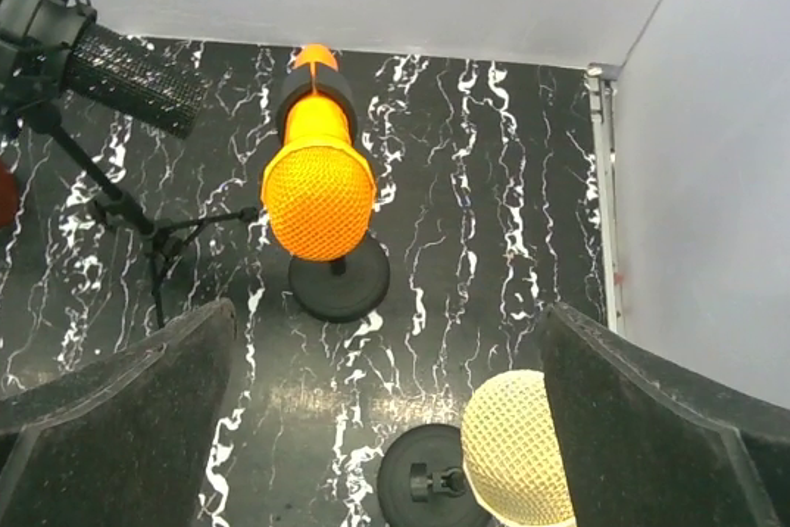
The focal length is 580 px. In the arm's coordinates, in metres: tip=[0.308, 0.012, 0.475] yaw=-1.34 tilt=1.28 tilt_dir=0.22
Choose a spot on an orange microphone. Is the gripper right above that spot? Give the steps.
Orange microphone: at (318, 180)
Going straight down, the gripper lands at: (379, 446)
Offset right in the picture ≈ -0.026 m
Offset up in the picture ≈ 0.073 m
Picture right, in the arm's axes = (cos(yaw), sin(yaw)) = (cos(-1.34), sin(-1.34)) = (0.229, -0.973)
Picture up, in the arm's axes = (-sin(yaw), cos(yaw)) = (0.973, 0.229)
Move = offset right * picture right + offset up * picture up = -0.026 * (0.229, -0.973) + 0.073 * (0.973, 0.229) = (0.065, 0.042) m
Goal = tip + move = (0.308, 0.012) + (0.065, 0.042) = (0.373, 0.054) m
Length of the move = sqrt(0.065^2 + 0.042^2) = 0.077 m
Lined up (within 0.02 m)? 0.077 >= 0.02, so no
